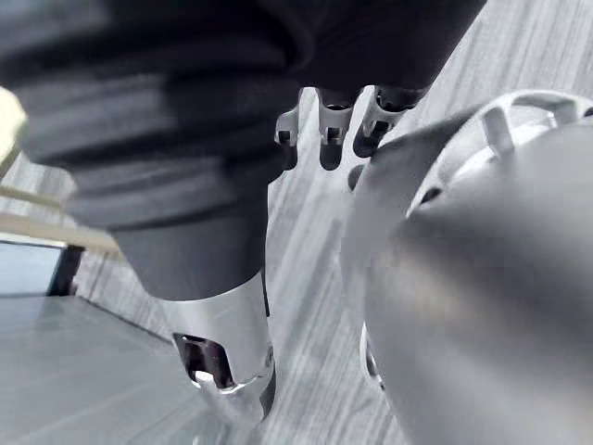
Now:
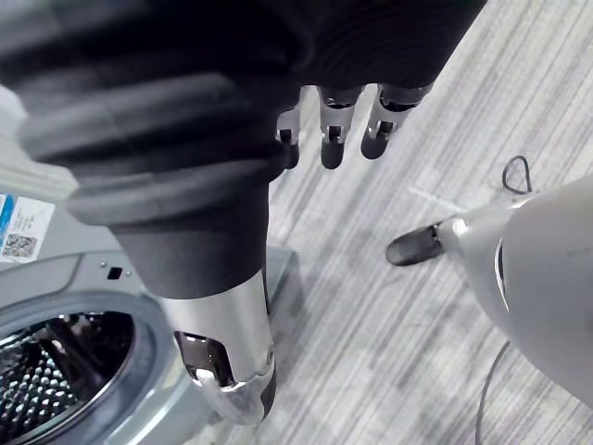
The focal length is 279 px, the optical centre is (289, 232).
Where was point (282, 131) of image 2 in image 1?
on the gripper
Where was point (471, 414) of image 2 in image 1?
out of view
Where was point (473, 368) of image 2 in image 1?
out of view
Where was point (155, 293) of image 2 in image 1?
on the gripper
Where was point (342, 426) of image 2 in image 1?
out of view
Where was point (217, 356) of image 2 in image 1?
on the gripper
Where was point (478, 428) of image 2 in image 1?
out of view
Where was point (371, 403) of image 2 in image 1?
out of view
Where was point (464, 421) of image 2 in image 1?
out of view
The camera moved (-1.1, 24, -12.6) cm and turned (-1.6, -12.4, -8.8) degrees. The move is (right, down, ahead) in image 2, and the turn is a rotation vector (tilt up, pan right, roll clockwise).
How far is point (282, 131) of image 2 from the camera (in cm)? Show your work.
In image 1: it moves with the camera, so can't triangulate
Estimated depth ≈ 13.3 cm
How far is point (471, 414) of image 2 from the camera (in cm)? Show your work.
In image 1: out of view, so can't triangulate
Estimated depth ≈ 52.2 cm
